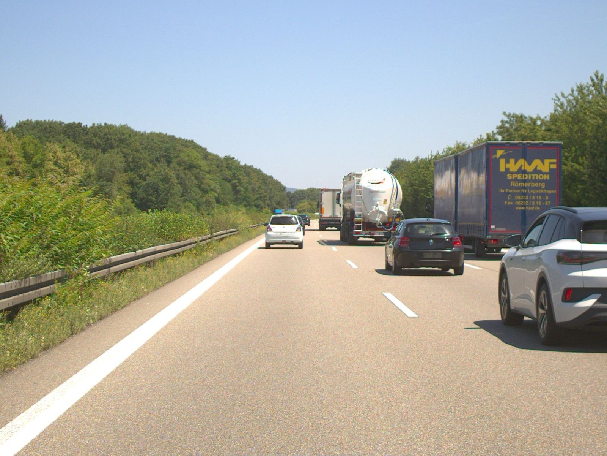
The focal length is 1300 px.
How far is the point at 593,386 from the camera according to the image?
1166cm

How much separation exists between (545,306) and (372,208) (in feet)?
156

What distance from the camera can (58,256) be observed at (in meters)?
17.8

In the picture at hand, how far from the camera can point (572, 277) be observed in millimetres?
13789

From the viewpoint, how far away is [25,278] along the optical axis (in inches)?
602

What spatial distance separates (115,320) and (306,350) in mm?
4500

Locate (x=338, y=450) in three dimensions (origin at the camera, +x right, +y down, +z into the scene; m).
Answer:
(0.23, 1.42, 8.41)

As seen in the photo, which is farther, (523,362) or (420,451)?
(523,362)

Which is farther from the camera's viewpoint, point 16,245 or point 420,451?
point 16,245

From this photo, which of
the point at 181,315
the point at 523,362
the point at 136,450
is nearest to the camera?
the point at 136,450

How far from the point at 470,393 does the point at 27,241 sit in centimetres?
725

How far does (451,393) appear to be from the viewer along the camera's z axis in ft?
36.6

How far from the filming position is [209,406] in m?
10.3

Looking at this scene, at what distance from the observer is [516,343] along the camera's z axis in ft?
50.7

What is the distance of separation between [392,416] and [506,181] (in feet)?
110

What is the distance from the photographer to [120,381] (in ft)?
38.6

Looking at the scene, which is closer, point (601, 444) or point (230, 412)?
point (601, 444)

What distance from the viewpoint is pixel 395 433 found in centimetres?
904

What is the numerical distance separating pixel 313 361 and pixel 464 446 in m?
4.89

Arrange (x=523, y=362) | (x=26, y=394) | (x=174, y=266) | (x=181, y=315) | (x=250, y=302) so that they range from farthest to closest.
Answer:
(x=174, y=266), (x=250, y=302), (x=181, y=315), (x=523, y=362), (x=26, y=394)

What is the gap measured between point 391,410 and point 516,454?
1982 millimetres

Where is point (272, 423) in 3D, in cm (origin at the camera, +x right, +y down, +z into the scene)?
(-23, 141, 948)

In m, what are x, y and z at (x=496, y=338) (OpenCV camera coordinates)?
(2.40, 1.36, 16.12)
